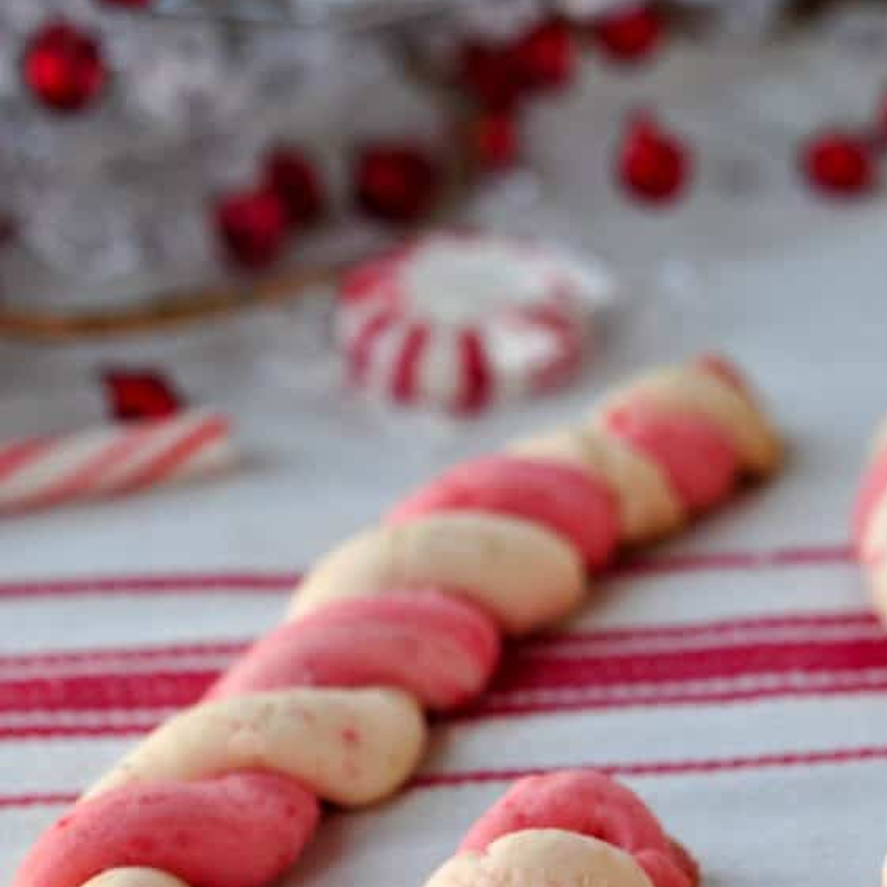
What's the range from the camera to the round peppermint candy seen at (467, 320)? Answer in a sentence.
Looking through the camera, the round peppermint candy seen at (467, 320) is about 13.2 inches away.

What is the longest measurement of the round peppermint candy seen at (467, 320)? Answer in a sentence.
The longest visible dimension of the round peppermint candy seen at (467, 320) is 1.0 inches.

